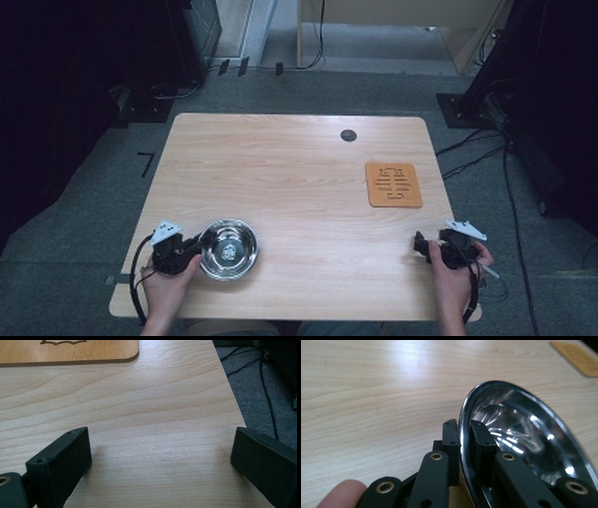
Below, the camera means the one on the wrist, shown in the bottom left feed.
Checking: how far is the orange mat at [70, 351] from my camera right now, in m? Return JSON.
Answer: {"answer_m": 0.139}
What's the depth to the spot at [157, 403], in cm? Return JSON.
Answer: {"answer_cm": 11.7}
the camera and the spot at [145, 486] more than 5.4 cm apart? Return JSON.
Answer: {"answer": true}
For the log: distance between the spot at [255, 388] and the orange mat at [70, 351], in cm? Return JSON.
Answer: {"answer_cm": 115.0}
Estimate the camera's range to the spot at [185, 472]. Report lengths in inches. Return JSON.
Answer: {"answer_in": 3.7}
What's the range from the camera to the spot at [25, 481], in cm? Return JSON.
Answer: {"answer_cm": 5.6}
